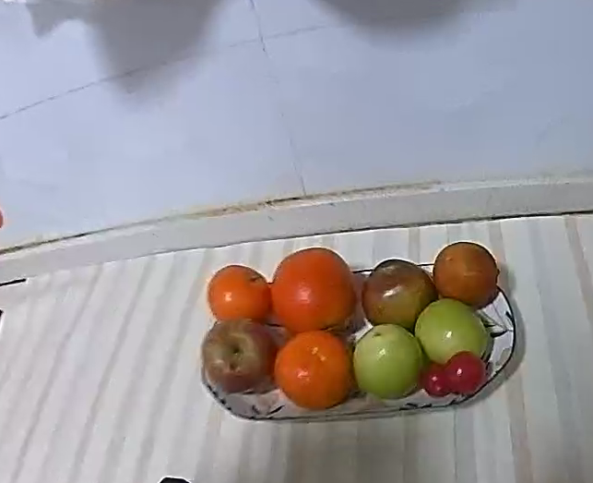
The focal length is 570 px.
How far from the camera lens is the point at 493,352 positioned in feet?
1.439

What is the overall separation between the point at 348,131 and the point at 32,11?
353 mm

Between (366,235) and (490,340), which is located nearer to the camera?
(490,340)

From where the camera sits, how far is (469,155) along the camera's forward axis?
21.96 inches

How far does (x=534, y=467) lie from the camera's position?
0.372 meters

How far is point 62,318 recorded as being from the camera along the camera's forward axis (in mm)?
661

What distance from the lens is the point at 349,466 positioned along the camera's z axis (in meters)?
0.419

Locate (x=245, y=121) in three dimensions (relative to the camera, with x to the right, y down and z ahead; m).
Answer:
(-0.054, -0.121, 0.571)

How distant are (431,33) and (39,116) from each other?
423 millimetres

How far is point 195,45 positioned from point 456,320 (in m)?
0.347

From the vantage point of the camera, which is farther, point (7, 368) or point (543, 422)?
point (7, 368)

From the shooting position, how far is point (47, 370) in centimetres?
60.0

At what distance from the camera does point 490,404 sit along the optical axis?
16.71 inches

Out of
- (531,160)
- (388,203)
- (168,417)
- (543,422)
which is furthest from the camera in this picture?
(388,203)

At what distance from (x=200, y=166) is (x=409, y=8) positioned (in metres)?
0.276

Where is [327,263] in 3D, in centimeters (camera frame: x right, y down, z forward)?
(2.7, 1.9, 48.9)

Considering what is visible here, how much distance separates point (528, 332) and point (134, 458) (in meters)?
0.373

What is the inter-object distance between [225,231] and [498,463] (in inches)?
15.63

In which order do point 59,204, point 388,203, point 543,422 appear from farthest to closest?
point 59,204 > point 388,203 > point 543,422

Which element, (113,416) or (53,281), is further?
(53,281)

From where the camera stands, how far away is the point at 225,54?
522 mm

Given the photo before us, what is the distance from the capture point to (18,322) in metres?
0.683

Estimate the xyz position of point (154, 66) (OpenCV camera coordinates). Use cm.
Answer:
(-14.5, -17.4, 53.9)
